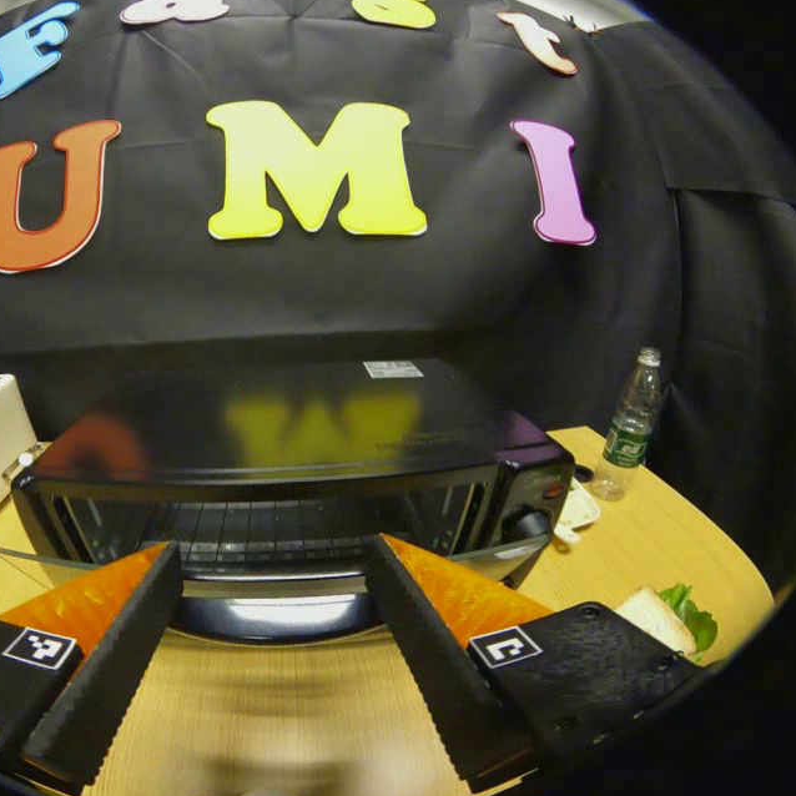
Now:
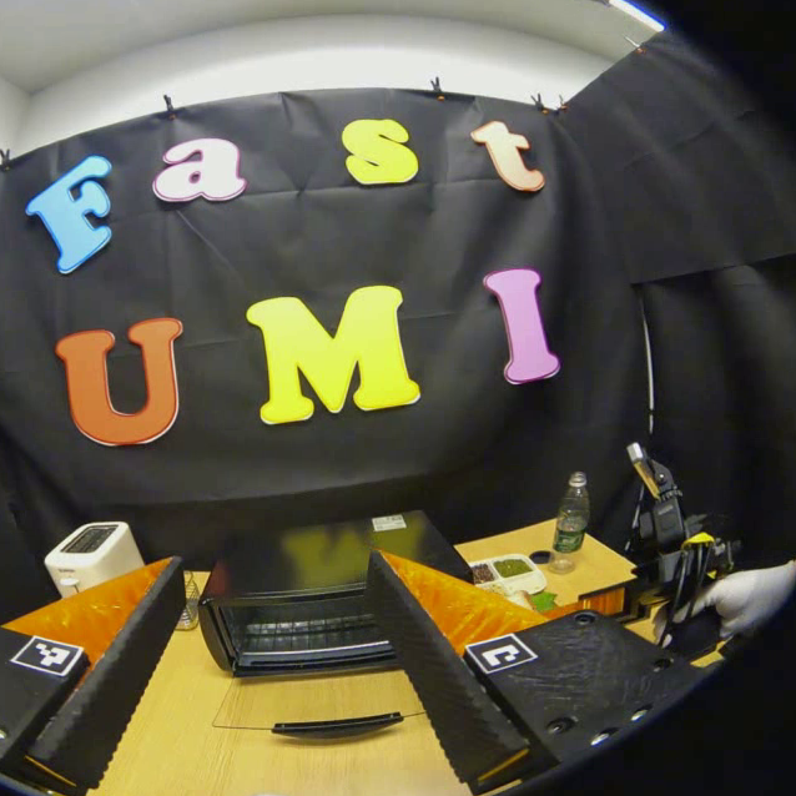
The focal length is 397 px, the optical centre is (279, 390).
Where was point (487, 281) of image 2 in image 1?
[515, 126]
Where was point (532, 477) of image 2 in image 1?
[553, 368]
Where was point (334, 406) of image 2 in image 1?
[311, 223]
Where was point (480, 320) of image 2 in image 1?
[506, 162]
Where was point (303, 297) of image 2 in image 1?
[283, 103]
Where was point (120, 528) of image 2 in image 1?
[2, 381]
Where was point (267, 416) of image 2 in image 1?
[217, 228]
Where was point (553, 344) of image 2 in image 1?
[589, 213]
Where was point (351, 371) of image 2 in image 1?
[337, 184]
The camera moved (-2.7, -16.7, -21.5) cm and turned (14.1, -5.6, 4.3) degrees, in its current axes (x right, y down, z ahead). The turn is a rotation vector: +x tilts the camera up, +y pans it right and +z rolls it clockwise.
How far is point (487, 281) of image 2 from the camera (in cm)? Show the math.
Same point in image 1: (515, 126)
Lens distortion: too large to triangulate
Depth by eye ≈ 74.9 cm
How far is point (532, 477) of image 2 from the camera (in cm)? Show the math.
Same point in image 1: (553, 368)
Lens distortion: too large to triangulate
Depth by eye ≈ 75.0 cm
